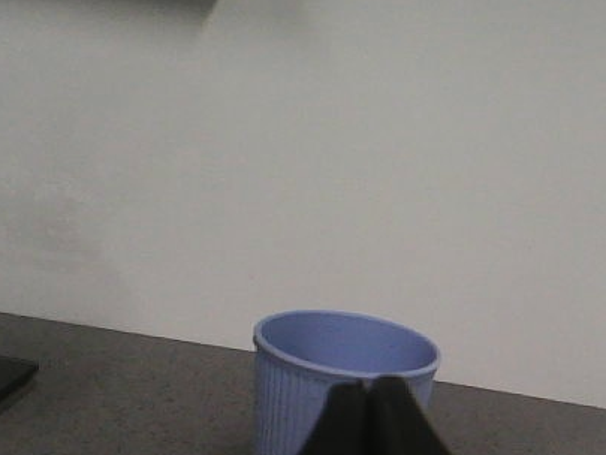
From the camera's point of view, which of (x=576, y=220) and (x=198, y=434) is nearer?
(x=198, y=434)

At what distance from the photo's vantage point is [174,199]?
1.935 feet

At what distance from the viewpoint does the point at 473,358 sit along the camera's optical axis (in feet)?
1.883

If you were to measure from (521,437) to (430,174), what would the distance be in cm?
20.4

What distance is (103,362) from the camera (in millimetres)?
538

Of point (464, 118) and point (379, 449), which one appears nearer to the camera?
point (379, 449)

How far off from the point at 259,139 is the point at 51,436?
0.853 ft

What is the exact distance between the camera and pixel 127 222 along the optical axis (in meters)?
0.596

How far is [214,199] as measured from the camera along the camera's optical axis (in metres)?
0.586

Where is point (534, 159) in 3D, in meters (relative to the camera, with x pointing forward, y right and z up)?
(0.541, 0.175, 0.052)

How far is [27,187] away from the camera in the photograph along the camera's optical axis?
1.972 feet

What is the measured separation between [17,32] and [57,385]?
0.900ft

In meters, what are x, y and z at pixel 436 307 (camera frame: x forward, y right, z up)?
(0.572, 0.105, -0.063)

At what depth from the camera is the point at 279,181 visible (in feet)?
1.897

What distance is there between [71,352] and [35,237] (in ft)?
0.356

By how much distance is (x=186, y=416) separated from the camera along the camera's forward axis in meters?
0.470

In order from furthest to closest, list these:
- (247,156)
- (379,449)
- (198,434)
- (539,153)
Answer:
(247,156), (539,153), (198,434), (379,449)

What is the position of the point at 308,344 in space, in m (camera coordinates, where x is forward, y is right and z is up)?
(0.346, 0.003, -0.055)

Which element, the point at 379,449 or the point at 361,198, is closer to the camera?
the point at 379,449

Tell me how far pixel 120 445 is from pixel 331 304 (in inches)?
8.25

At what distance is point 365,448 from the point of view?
9.0 centimetres

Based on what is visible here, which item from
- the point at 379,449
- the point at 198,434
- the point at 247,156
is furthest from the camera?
the point at 247,156

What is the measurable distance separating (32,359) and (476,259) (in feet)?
1.081
